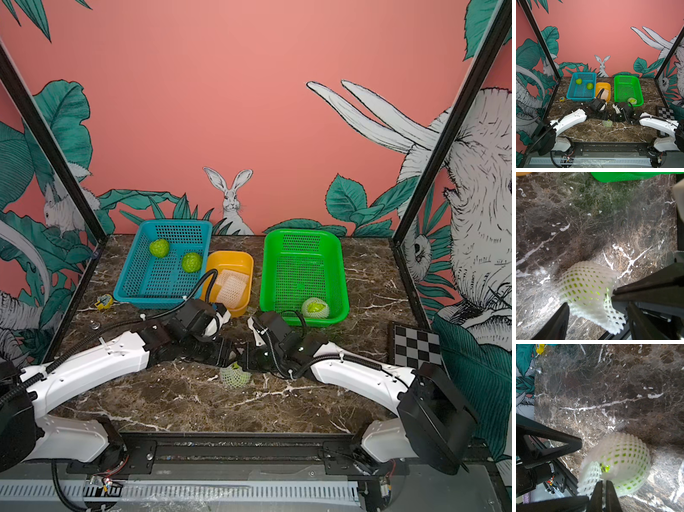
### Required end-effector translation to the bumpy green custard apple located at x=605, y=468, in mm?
Approximately 2 millimetres to the right, 1 millimetre up and 18 millimetres forward.

